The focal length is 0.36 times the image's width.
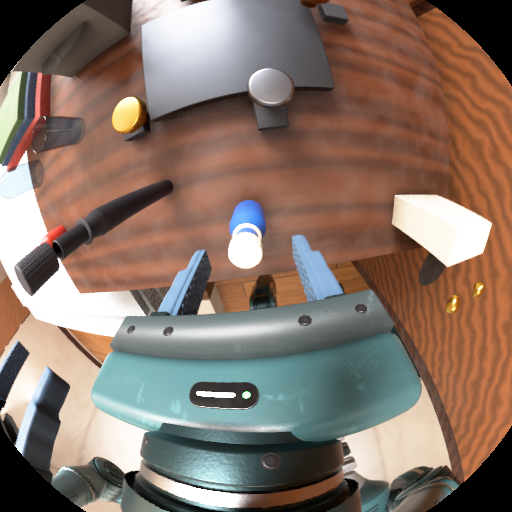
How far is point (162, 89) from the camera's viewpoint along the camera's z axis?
13.3cm

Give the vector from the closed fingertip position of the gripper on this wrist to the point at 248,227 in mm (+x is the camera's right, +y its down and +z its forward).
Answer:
(-2, -24, 18)

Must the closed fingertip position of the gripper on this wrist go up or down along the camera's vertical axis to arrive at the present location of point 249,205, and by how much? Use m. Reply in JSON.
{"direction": "up", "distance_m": 0.055}

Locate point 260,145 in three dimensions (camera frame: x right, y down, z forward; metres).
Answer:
(0.005, -0.133, 0.196)

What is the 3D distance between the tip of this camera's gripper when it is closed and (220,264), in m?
0.140

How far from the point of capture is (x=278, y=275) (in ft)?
4.027

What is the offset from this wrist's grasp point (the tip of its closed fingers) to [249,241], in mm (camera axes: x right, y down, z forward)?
(0, -9, -10)

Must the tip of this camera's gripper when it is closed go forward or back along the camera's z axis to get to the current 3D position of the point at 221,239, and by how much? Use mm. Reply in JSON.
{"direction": "forward", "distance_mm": 108}

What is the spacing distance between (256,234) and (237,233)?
0.017 m

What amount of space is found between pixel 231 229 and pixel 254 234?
0.124 feet

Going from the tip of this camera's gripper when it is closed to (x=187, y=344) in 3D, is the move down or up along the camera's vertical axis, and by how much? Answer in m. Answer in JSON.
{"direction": "down", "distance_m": 0.033}

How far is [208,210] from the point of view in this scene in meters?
0.239

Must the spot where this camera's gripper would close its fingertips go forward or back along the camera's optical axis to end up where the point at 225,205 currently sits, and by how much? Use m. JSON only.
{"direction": "forward", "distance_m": 0.083}

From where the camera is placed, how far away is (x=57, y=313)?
60.6cm

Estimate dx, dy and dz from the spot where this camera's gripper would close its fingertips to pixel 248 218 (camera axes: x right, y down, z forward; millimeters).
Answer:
(-2, -35, 28)

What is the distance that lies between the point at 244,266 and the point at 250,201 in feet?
0.336

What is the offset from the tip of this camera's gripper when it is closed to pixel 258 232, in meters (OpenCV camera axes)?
(0.008, -0.020, 0.022)

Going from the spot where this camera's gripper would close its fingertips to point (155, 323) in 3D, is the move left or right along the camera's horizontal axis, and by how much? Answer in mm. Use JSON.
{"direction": "left", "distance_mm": 36}

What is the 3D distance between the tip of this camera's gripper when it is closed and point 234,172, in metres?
0.120

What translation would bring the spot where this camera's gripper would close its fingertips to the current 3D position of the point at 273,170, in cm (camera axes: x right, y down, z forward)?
(2.7, -10.4, 6.0)
